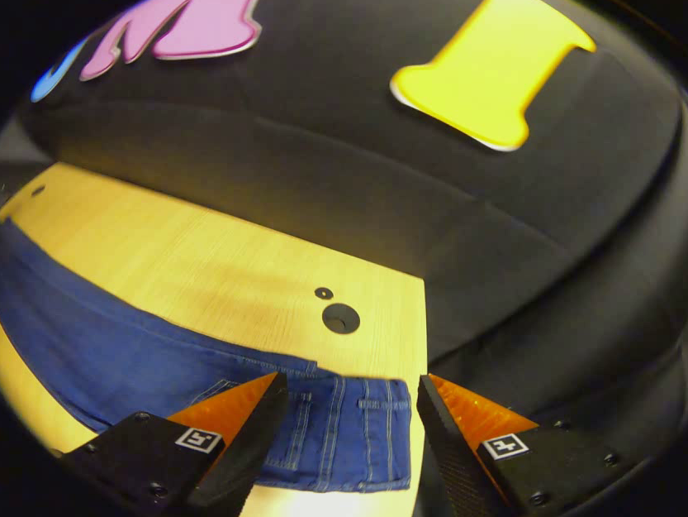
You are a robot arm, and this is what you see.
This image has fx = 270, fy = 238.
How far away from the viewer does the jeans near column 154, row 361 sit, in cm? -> Roughly 23.4 cm.
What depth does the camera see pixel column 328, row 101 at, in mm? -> I'd say 242 mm.
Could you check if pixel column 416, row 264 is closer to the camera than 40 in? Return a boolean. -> True
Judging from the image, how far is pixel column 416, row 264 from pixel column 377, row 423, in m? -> That's roughly 0.311 m.
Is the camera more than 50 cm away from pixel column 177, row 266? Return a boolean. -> False
